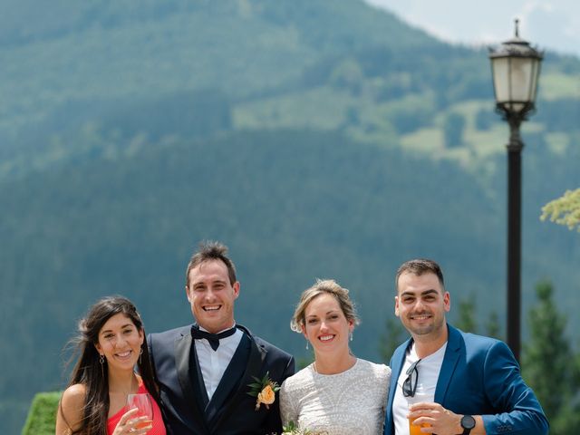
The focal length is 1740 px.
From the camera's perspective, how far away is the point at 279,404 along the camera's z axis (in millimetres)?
9289

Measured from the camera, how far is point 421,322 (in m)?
8.39

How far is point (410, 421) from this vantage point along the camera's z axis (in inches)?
315

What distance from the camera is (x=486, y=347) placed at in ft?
27.3

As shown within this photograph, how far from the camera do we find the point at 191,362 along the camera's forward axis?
954cm

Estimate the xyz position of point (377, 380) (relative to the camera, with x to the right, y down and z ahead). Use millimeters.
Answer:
(448, 832, 8910)

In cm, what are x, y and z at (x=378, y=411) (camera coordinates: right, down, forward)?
(45, 99, 883)

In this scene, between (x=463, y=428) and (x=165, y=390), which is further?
(x=165, y=390)

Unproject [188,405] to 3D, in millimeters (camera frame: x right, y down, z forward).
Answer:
(-544, 1004, 9296)

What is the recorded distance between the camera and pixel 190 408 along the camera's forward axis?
366 inches

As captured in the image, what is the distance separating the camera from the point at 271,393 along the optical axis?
9.01 metres

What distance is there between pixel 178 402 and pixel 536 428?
217 cm

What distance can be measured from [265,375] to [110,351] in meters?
0.94

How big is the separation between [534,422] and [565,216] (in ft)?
25.0

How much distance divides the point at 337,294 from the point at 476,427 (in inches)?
49.9

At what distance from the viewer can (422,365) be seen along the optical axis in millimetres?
8471

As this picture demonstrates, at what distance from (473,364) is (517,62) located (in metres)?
7.55

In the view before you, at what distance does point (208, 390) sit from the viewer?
9.44 metres

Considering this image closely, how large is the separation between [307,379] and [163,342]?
3.38ft
